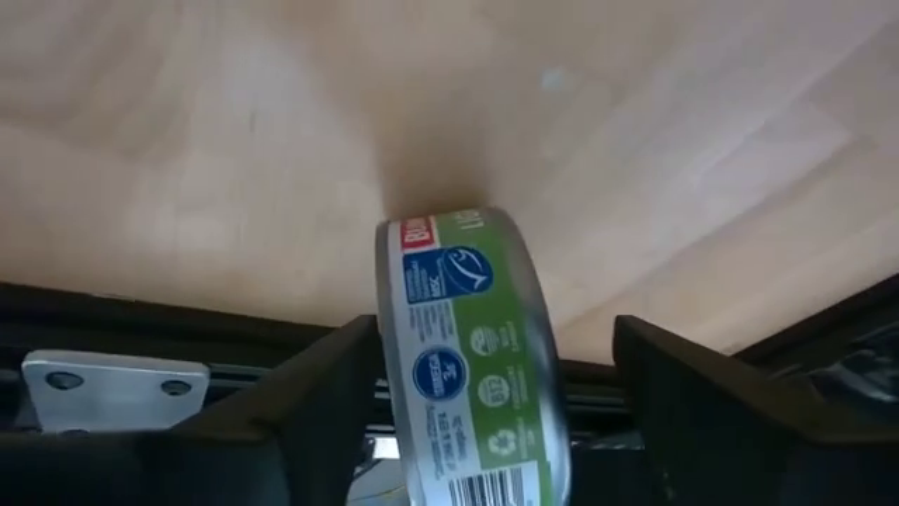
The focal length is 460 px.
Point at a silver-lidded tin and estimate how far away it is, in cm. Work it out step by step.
Pixel: (469, 345)
Endpoints: (388, 377), (556, 351)
Size in the image = √((556 − 388)² + (377 − 351)²) = 170 px
Real size ≈ 3.6 cm
Depth = focal length × real size ÷ size in the image = 460 × 3.6 ÷ 170 = 9.7 cm
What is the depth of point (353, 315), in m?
0.187
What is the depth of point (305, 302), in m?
0.175
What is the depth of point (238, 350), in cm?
16.9
